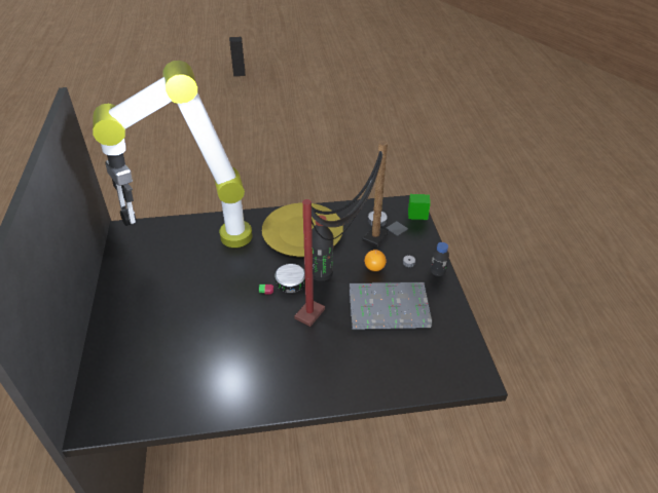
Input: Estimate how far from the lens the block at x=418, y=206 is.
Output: 1.8 m
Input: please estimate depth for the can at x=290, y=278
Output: 1.6 m
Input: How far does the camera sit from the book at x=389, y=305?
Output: 1.5 m
